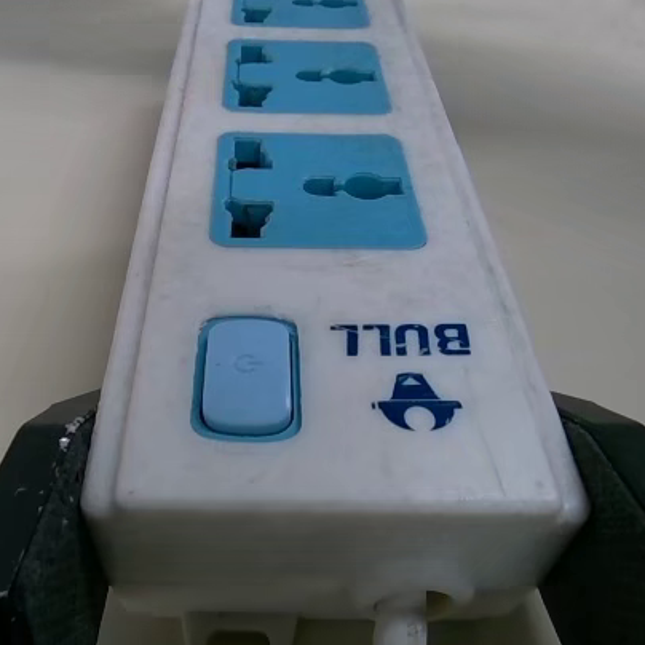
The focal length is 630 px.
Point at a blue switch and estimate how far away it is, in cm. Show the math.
Location: (248, 380)
Edges: (203, 379), (292, 379)
Apparent size = 292 − 203 = 89 px
True size ≈ 1.1 cm
Distance from the camera = focal length × true size ÷ apparent size = 630 × 1.1 ÷ 89 = 7.8 cm
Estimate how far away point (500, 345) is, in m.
0.079
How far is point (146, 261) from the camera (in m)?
0.090
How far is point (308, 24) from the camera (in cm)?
14.6
